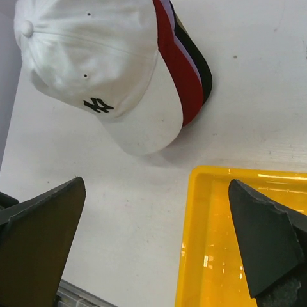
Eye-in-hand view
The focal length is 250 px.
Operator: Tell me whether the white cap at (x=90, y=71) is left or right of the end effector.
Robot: Left, judging by the image.
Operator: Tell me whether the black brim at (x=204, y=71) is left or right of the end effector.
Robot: Right, judging by the image.
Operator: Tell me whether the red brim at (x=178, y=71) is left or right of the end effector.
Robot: Right, judging by the image.
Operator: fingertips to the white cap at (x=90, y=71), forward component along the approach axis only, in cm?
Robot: Around 17.1 centimetres to go.
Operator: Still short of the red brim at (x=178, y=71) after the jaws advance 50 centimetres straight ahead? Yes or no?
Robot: no
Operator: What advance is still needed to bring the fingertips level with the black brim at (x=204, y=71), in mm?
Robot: Approx. 283 millimetres.
